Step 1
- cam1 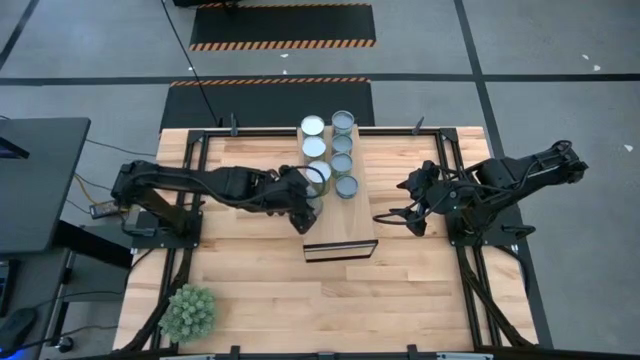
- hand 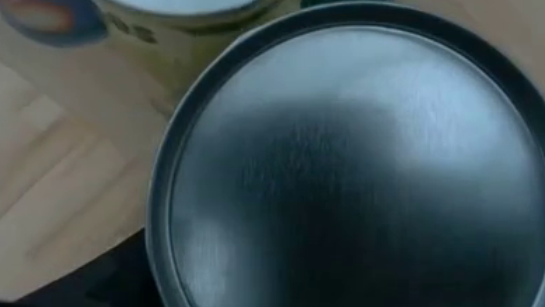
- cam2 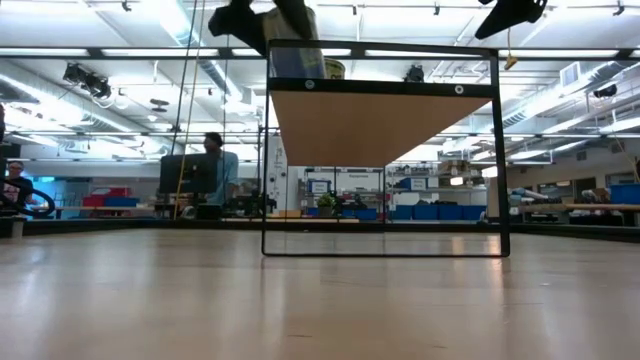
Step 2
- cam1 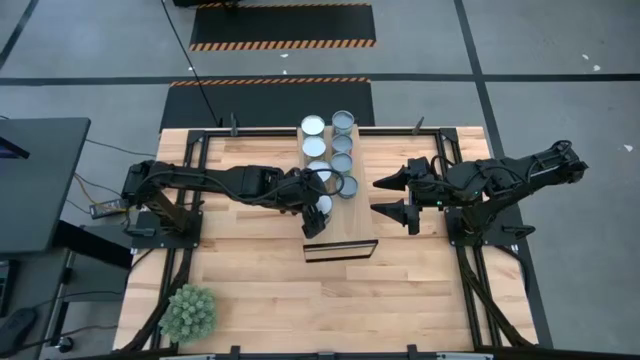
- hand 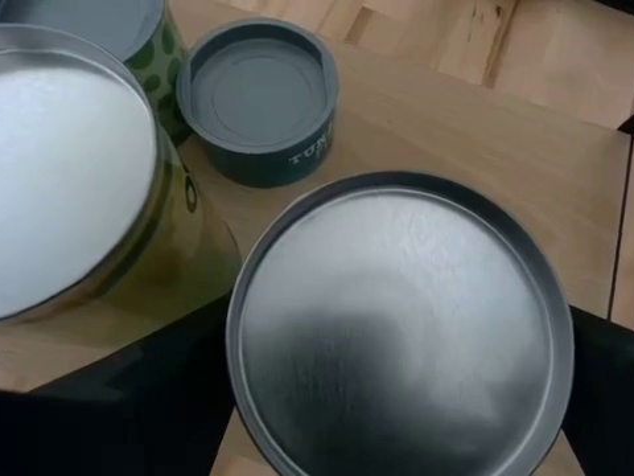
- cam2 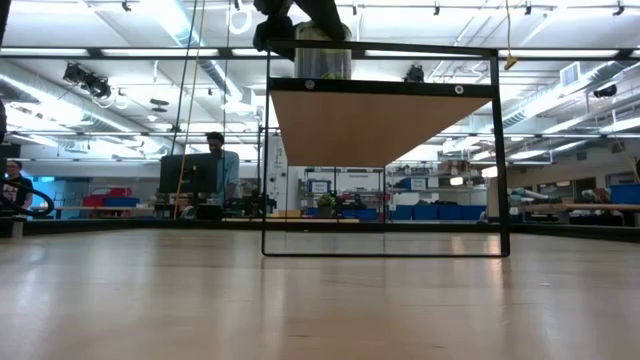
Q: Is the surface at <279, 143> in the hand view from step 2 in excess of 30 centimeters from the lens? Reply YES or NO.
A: NO
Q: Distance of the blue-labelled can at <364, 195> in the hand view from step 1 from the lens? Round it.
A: Around 7 centimeters
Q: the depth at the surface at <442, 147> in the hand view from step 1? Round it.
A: Around 7 centimeters
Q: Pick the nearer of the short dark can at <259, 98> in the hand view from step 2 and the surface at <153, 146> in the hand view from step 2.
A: The surface at <153, 146> in the hand view from step 2
